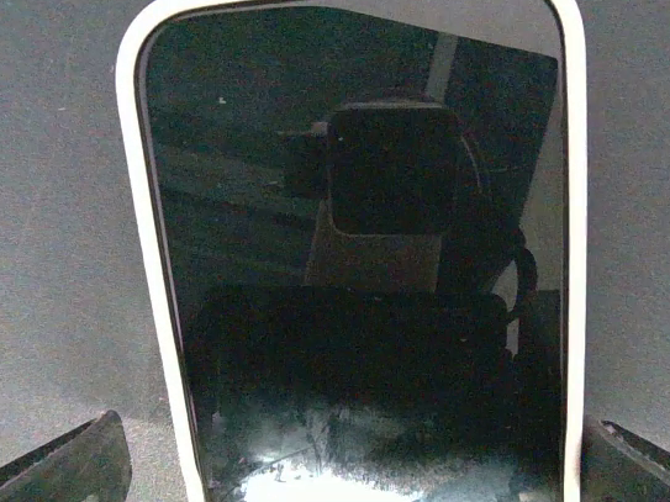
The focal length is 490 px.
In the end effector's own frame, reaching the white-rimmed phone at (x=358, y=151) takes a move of 1 millimetre to the right, 55 millimetres up and 11 millimetres forward.
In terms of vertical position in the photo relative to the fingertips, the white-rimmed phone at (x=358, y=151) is further up.
